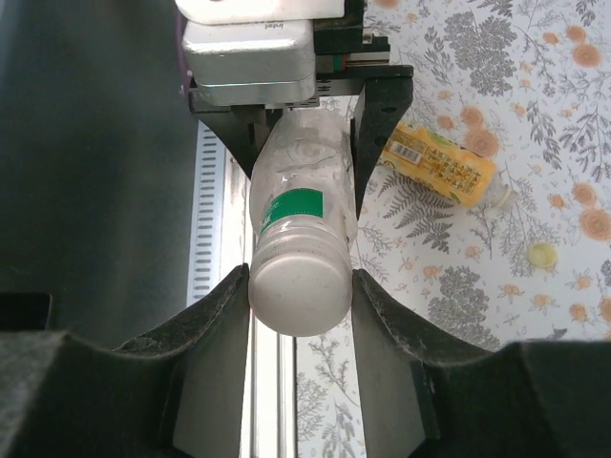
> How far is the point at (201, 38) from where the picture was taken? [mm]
116mm
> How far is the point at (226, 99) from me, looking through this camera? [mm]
132mm
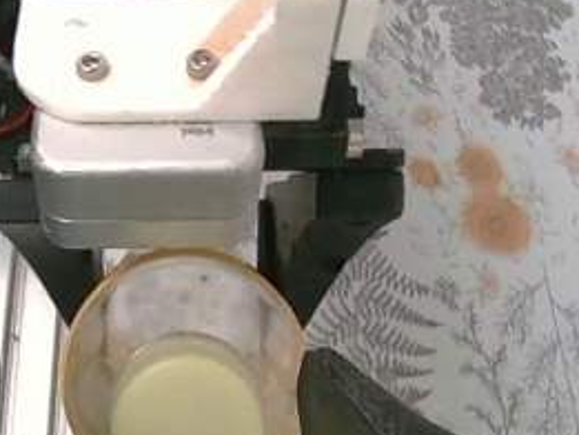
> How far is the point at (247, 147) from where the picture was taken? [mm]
155mm
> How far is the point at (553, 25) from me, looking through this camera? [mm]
675mm
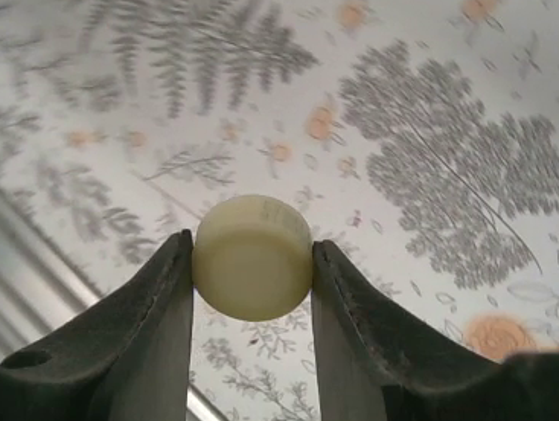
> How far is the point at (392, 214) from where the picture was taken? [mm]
310mm
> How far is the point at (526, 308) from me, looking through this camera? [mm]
296mm
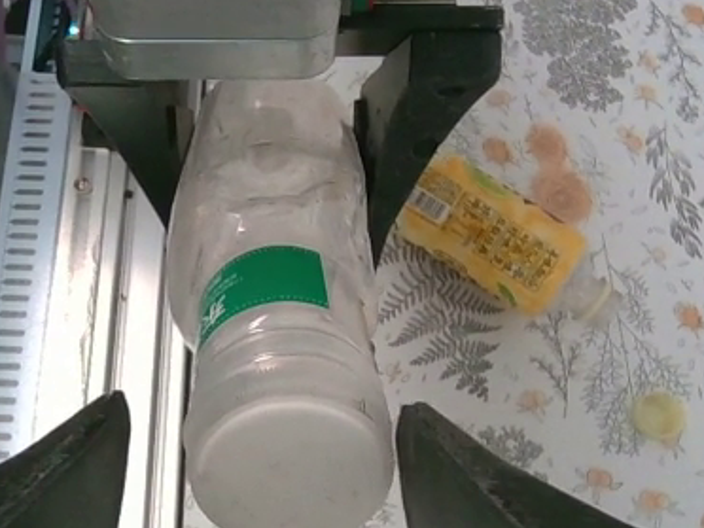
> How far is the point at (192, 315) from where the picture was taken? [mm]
186mm
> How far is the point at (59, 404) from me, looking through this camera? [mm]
435mm
